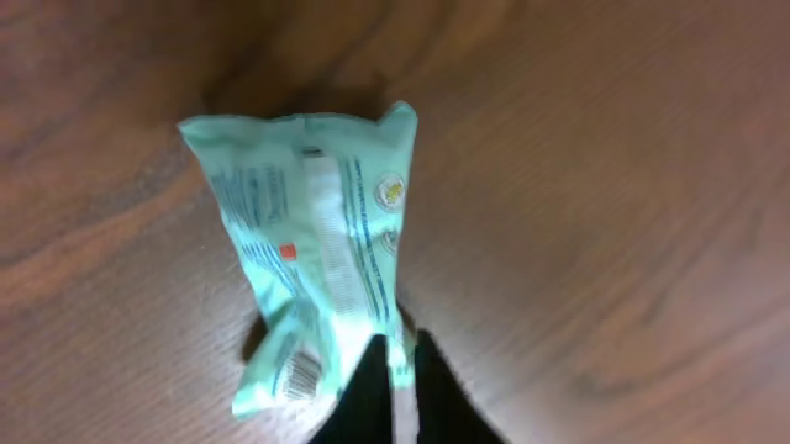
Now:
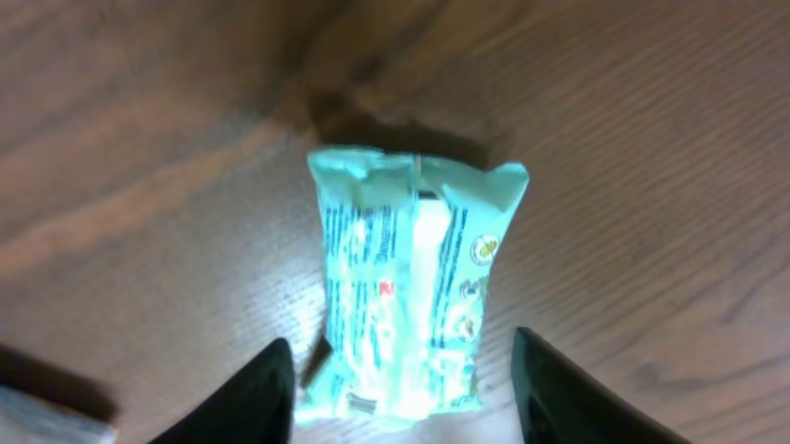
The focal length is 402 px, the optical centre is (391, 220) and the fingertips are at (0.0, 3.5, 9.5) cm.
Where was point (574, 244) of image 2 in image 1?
[497, 267]
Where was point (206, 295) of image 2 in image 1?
[131, 356]
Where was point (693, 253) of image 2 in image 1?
[607, 265]
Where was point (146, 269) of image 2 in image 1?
[62, 337]
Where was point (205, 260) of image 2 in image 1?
[127, 321]
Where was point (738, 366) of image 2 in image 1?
[662, 365]
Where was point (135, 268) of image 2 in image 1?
[49, 337]
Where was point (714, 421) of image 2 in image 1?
[648, 421]
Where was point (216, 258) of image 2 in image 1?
[139, 317]
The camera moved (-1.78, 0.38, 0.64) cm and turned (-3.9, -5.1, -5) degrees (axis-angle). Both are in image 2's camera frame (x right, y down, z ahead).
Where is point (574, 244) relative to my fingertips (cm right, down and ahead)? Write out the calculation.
Match in image 1: (497, 267)
Lens distortion: small
Without the rotation = (497, 267) rotated by (3.9, 5.1, 5) degrees = (532, 251)
Shift in x = 532 - 574 = -42 px
Pixels from centre = 532 - 391 = 141 px
Depth = (focal length · move right - pixels from centre · move ahead) / shift = (402 · (-1.78) - 141 · 0.64) / (-42) = (-715.56 - 90.24) / (-42) = -805.8 / (-42) = 19.2 cm
Right of the camera = (x - centre x) · depth / focal length = (574 - 391) · 19.2 / 402 = 8.7 cm
Down from the camera = (y - centre y) · depth / focal length = (244 - 220) · 19.2 / 402 = 1.1 cm
From the fingertips = (right, down, depth) - fingertips = (8.7, 1.1, 19.2) - (0.0, 3.5, 9.5) = (8.7, -2.4, 9.7) cm
Between the fingers? no
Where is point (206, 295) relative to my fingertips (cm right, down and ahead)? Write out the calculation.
Match in image 1: (131, 356)
Lens distortion: small
Without the rotation = (131, 356) rotated by (3.9, 5.1, 5) degrees = (174, 300)
Shift in x = 174 - 206 = -32 px
Pixels from centre = 174 - 391 = -217 px
Depth = (focal length · move right - pixels from centre · move ahead) / shift = (402 · (-1.78) - (-217) · 0.64) / (-32) = (-715.56 - (-138.88)) / (-32) = -576.68 / (-32) = 18.0 cm
Right of the camera = (x - centre x) · depth / focal length = (206 - 391) · 18.0 / 402 = -8.3 cm
Down from the camera = (y - centre y) · depth / focal length = (295 - 220) · 18.0 / 402 = 3.4 cm
From the fingertips = (right, down, depth) - fingertips = (-8.3, 3.4, 18.0) - (0.0, 3.5, 9.5) = (-8.3, -0.1, 8.5) cm
Between the fingers? no
